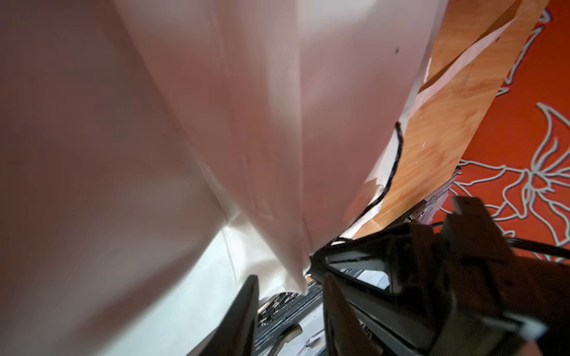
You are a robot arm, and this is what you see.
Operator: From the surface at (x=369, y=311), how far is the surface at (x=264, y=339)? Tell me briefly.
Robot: Close to 296 millimetres.
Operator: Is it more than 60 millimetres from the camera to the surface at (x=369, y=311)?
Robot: Yes
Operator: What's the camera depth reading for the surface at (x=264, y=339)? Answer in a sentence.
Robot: It's 331 millimetres away.
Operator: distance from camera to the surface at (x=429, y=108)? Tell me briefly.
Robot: Roughly 291 millimetres.
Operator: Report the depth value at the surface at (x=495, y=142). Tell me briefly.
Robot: 548 millimetres, roughly.
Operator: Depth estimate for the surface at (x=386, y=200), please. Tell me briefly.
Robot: 362 millimetres, roughly.
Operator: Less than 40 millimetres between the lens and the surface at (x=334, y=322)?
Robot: No
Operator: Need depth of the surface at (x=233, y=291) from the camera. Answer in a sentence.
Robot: That's 163 millimetres.
